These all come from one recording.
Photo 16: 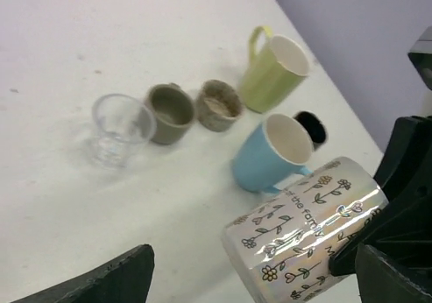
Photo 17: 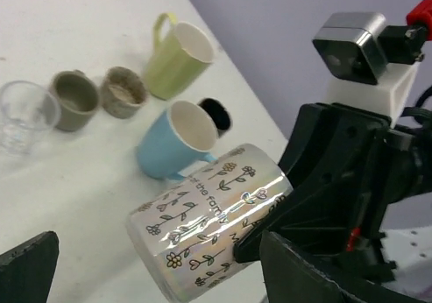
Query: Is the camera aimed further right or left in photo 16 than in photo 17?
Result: Left
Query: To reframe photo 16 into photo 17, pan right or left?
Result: Right
